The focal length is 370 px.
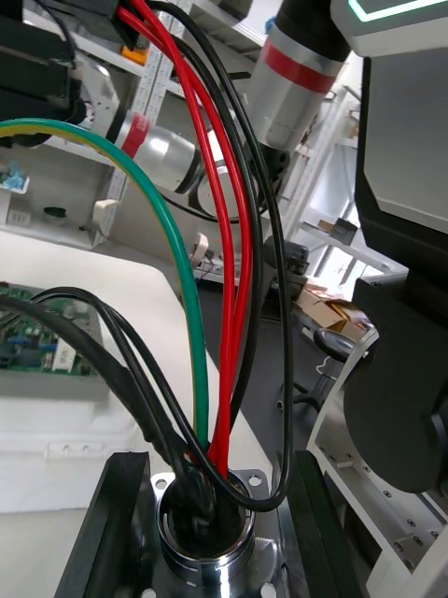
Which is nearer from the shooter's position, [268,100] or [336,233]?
[268,100]

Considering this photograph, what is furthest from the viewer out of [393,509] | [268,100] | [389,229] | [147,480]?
[268,100]

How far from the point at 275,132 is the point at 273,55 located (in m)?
0.077

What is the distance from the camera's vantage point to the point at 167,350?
0.688 meters

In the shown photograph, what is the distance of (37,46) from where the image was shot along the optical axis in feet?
0.842

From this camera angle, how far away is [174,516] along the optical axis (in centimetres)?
8.7

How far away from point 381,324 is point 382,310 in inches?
0.48

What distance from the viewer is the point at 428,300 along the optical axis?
0.838ft

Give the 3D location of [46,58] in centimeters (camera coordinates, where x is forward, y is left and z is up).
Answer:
(26.0, 12.5, 17.2)

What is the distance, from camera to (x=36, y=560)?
29.3 cm

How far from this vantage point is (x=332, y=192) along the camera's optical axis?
3.210m

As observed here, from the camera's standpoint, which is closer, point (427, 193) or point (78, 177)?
point (427, 193)

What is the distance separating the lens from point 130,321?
0.739 meters

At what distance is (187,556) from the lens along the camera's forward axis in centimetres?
7.9

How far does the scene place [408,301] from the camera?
27.1 cm

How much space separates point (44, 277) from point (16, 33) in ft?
1.915

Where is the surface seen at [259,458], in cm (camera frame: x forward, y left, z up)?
(51.2, -5.5, -22.6)

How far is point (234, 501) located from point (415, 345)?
0.715 ft

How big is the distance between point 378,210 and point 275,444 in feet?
5.233

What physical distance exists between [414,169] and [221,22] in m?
2.754

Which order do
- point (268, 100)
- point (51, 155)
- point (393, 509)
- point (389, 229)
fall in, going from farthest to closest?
point (51, 155)
point (268, 100)
point (393, 509)
point (389, 229)

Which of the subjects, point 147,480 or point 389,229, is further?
point 389,229

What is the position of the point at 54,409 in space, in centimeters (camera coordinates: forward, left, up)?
(28.3, 12.9, -8.7)
